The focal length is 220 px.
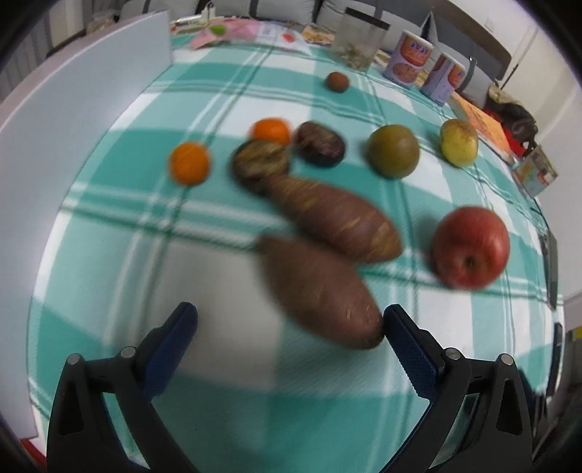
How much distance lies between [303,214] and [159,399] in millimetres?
136

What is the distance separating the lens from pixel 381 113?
0.784 feet

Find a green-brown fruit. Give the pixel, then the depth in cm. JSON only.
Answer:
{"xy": [393, 151], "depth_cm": 15.6}

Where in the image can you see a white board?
[73,127]

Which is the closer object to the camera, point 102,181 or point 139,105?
point 102,181

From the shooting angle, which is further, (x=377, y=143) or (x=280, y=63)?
(x=280, y=63)

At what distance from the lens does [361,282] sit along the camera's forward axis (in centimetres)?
10.4

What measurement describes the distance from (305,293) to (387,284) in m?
0.072

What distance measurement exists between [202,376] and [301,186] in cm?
11.9

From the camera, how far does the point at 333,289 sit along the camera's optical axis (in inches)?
3.88

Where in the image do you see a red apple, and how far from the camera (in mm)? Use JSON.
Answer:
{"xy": [471, 247], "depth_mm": 114}

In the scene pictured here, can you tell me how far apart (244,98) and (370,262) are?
20.4 cm

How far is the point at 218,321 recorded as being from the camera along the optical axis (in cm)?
11.4

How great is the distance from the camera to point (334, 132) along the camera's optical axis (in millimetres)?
165

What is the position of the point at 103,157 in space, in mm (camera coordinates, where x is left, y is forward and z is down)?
(170, 144, -77)

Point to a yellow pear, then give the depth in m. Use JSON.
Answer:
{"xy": [459, 143], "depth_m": 0.192}

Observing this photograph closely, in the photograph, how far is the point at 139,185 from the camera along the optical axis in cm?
13.9

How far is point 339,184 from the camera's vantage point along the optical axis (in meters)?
0.169

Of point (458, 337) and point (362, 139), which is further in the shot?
point (362, 139)

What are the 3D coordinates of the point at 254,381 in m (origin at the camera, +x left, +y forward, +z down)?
(0.018, 0.103, 0.076)

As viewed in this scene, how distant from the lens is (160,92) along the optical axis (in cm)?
19.3
